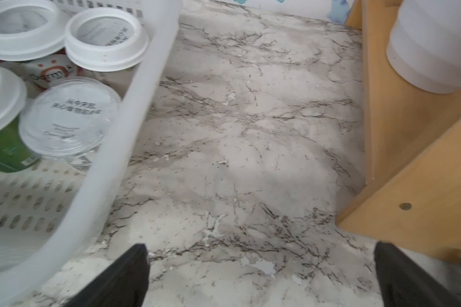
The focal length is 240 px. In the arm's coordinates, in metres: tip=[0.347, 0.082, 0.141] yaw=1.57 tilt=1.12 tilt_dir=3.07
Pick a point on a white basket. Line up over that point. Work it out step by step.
White basket: pixel (2, 227)
Spot straight below the gripper: (234, 290)
Error right in the picture ~ -0.198 m
Error up in the picture ~ 0.037 m
Picture right, in the arm's axes = (cos(yaw), sin(yaw)) = (cos(1.57), sin(1.57)) = (0.001, 1.000)
Picture up, in the arm's axes = (-sin(yaw), cos(yaw)) = (-1.000, 0.001)
Move = error right * picture right + error up * picture up = -0.198 * (0.001, 1.000) + 0.037 * (-1.000, 0.001) = (-0.037, -0.198) m
Target = tip + move = (0.347, 0.082) + (-0.037, -0.198) = (0.310, -0.116) m
Distance to move = sqrt((-0.037)**2 + (-0.198)**2) = 0.201 m
Lined up before the move (within 0.02 m)? 0.201 >= 0.02, so no
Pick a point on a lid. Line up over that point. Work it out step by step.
Lid: pixel (68, 117)
Spot straight below the gripper: (234, 290)
Error right in the picture ~ -0.150 m
Error up in the picture ~ 0.105 m
Picture right, in the arm's axes = (cos(yaw), sin(yaw)) = (cos(1.57), sin(1.57)) = (0.001, 1.000)
Picture up, in the arm's axes = (-sin(yaw), cos(yaw)) = (-1.000, 0.001)
Move = error right * picture right + error up * picture up = -0.150 * (0.001, 1.000) + 0.105 * (-1.000, 0.001) = (-0.105, -0.150) m
Target = tip + move = (0.347, 0.082) + (-0.105, -0.150) = (0.242, -0.068) m
Distance to move = sqrt((-0.105)**2 + (-0.150)**2) = 0.183 m
Lined up before the move (within 0.02 m)? 0.183 >= 0.02, so no
